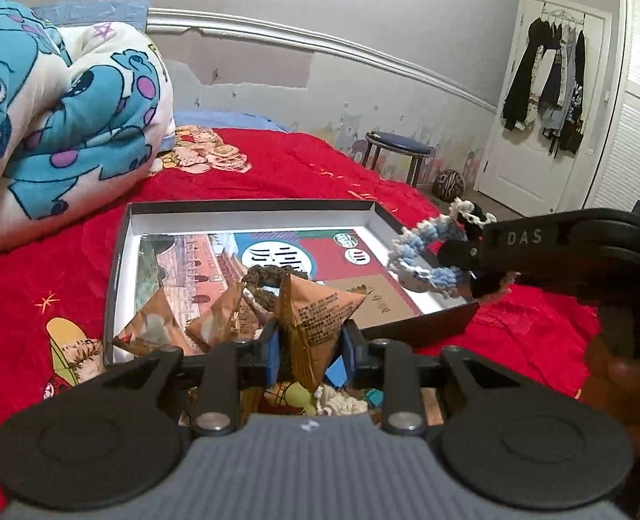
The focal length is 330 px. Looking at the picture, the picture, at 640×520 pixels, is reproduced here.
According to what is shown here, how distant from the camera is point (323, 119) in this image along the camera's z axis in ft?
4.773

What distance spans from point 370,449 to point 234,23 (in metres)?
1.329

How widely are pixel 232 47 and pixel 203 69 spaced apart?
14.1cm

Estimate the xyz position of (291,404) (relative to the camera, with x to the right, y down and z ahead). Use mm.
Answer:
(-19, 100, 213)

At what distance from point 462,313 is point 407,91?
1.760m

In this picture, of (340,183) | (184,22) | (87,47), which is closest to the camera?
(87,47)

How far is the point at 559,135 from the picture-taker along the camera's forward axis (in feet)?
6.512

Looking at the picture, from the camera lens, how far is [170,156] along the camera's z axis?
54.8cm

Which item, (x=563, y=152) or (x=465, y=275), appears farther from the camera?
(x=563, y=152)

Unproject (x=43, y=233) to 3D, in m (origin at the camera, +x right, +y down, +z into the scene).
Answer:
(-0.316, -0.027, 0.279)

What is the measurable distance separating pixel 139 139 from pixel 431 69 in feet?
6.257

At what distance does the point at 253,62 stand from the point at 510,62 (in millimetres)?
2400

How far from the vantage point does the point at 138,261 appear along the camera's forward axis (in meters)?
0.289

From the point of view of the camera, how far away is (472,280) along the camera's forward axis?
0.198 m

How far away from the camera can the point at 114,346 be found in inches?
7.33

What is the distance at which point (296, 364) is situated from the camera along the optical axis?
0.471 feet

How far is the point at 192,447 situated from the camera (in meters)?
0.052

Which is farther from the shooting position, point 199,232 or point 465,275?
point 199,232

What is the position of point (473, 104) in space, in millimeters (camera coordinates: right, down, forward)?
(1197, -1189, 2152)

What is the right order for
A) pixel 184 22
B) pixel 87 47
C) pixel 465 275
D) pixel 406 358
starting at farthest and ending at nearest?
pixel 184 22, pixel 87 47, pixel 465 275, pixel 406 358

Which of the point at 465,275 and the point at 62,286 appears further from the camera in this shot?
the point at 62,286

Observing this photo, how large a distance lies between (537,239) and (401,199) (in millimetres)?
496

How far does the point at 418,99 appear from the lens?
69.51 inches
